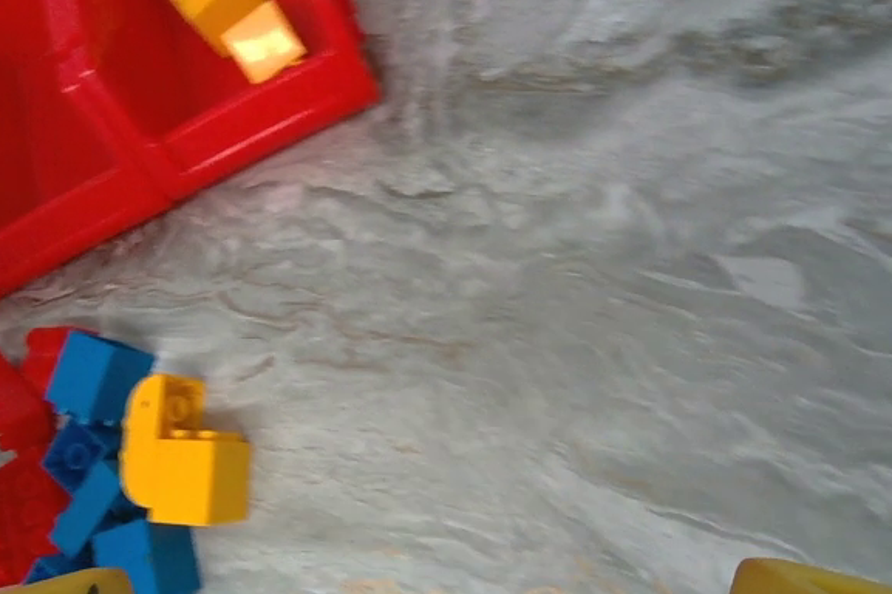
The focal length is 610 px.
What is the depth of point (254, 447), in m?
0.30
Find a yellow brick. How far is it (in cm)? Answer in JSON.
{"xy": [186, 452], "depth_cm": 27.8}
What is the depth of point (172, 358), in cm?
32.7
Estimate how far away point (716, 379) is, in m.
0.24
